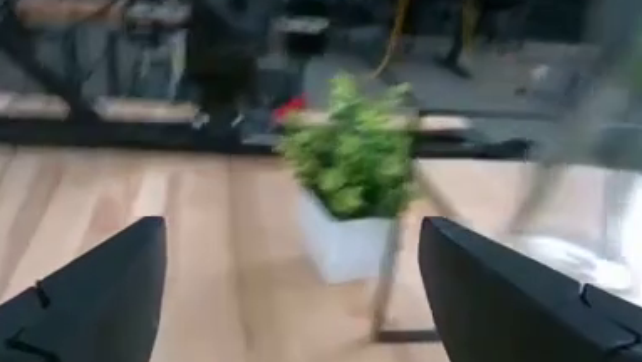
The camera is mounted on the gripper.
Q1. How far into the scene is the point at (270, 341), counting from the camera?
Options: 23 cm | 40 cm | 13 cm
A1. 40 cm

Q2. Find the distance between the point at (383, 36) and the camera.
Options: 1784 cm | 419 cm | 679 cm | 1101 cm
A2. 419 cm

Q3. Does the camera see the point at (448, 243) from a shorter distance than the point at (361, 222)?
Options: No | Yes
A3. Yes

